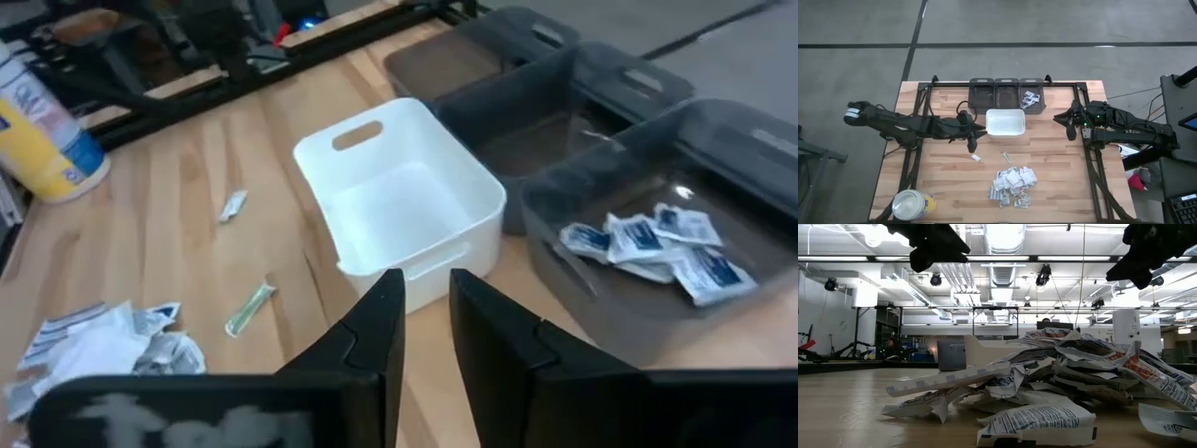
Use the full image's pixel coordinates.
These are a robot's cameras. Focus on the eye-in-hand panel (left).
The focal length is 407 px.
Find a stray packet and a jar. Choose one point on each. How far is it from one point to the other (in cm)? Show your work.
Stray packet: at (233, 205), depth ≈ 48.9 cm
Jar: at (44, 131), depth ≈ 52.2 cm
Difference in the image plane ≈ 27.9 cm
Depth difference = 52.2 − 48.9 = 3.3 cm
Total distance = √(difference in the image plane² + depth difference²) = √(27.9² + 3.3²) = 28.1 cm
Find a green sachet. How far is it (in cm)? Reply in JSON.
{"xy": [249, 309], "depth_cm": 38.2}
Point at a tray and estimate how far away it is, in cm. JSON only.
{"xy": [406, 198], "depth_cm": 43.3}
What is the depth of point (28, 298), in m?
0.46
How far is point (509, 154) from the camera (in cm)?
44.7
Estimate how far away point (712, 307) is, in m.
0.29
